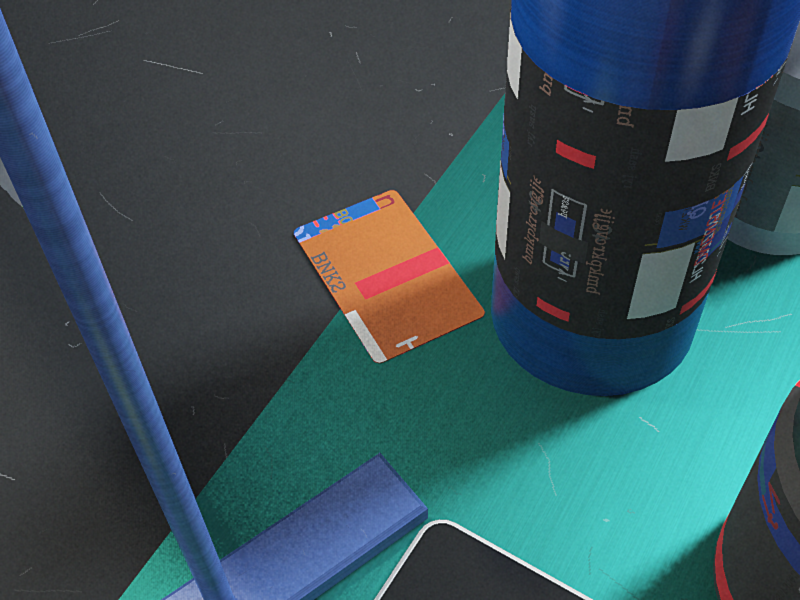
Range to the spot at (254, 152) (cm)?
52.2cm
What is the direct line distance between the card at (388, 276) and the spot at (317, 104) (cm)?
12.3cm
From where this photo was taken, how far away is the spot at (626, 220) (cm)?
34.4cm
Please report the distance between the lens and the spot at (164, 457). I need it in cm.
27.8cm
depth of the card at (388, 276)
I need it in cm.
46.9cm
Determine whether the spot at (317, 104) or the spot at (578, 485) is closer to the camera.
The spot at (578, 485)
